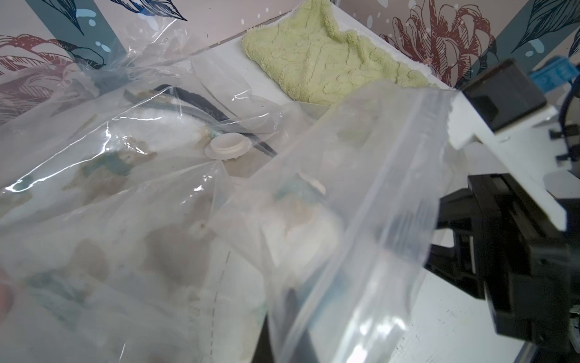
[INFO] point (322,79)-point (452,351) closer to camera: point (452,351)
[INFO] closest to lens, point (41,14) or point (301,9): point (41,14)
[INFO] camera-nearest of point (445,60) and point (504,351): point (504,351)
